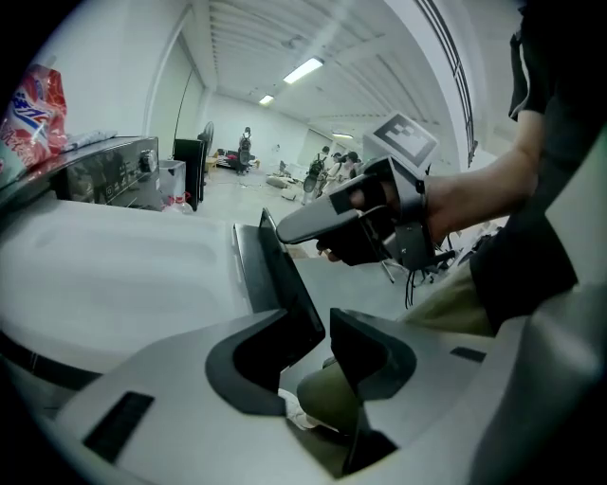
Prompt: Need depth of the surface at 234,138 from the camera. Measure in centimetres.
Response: ~392.8 cm

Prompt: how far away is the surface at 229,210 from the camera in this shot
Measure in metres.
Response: ~2.411 m

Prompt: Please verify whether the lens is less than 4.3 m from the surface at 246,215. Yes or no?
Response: yes

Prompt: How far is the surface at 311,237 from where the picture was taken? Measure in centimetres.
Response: ~13.8 cm

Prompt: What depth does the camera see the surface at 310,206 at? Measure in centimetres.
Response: ~13.4 cm

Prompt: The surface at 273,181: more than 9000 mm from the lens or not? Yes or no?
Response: no

